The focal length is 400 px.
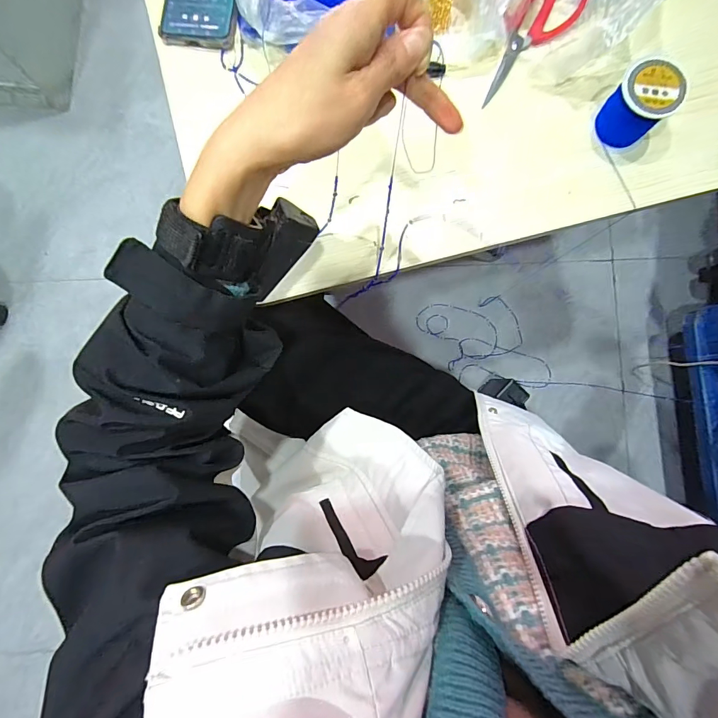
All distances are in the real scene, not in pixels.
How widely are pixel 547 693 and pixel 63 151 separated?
119.7 cm

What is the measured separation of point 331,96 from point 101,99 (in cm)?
101.5

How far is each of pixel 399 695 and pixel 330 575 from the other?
2.30 inches

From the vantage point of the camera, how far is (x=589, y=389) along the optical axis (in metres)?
0.866

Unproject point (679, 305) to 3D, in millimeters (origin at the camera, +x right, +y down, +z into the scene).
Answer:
(703, -117, 872)

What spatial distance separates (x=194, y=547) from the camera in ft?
0.749

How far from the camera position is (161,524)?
22.7 centimetres

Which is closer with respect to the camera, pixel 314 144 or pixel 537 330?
pixel 314 144

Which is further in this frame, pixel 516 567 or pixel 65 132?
pixel 65 132

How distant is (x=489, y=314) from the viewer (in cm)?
87.1

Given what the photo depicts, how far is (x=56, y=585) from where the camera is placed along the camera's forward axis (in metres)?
0.214

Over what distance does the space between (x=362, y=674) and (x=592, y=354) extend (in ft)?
2.876

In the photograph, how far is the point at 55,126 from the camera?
35.04 inches

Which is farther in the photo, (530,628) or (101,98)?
(101,98)

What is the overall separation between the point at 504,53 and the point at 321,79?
1.069 ft

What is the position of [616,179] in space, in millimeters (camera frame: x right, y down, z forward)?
(255, -177, 393)

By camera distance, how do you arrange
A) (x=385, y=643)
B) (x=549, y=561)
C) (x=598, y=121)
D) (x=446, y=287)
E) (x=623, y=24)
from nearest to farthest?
(x=385, y=643) < (x=549, y=561) < (x=623, y=24) < (x=598, y=121) < (x=446, y=287)

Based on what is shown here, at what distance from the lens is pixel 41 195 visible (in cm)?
90.3

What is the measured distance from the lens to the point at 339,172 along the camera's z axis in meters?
0.390

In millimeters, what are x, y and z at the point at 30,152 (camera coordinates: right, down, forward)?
(-732, -460, 886)

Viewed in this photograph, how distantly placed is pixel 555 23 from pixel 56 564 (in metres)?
0.609

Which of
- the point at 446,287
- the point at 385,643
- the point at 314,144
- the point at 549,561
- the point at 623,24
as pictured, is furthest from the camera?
the point at 446,287

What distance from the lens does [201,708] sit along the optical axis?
5.96 inches
